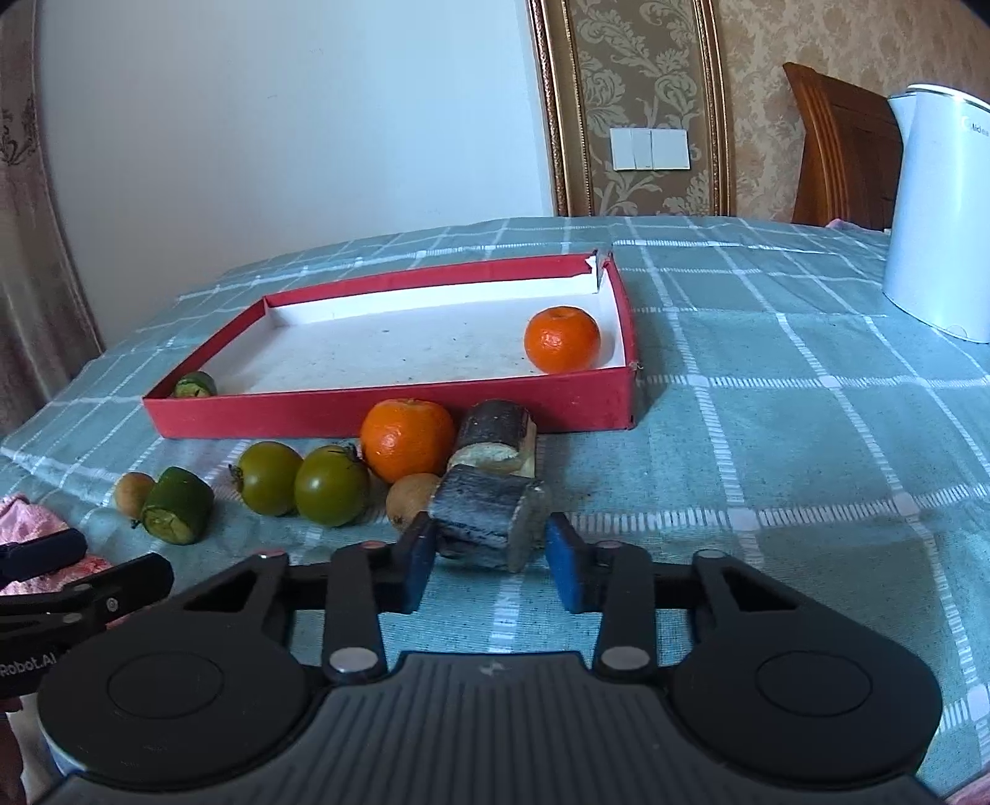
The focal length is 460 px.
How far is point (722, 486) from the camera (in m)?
0.179
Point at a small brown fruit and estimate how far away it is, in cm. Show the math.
Location: (410, 493)
Edge pixels: (388, 517), (432, 474)
Size in the image = √((432 - 388)² + (517 - 474)²) = 62 px
True size ≈ 2.4 cm
Distance from the camera = focal length · true size / size in the image = 460 · 2.4 / 62 = 17.8 cm
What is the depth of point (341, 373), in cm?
30.6
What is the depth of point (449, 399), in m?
0.213
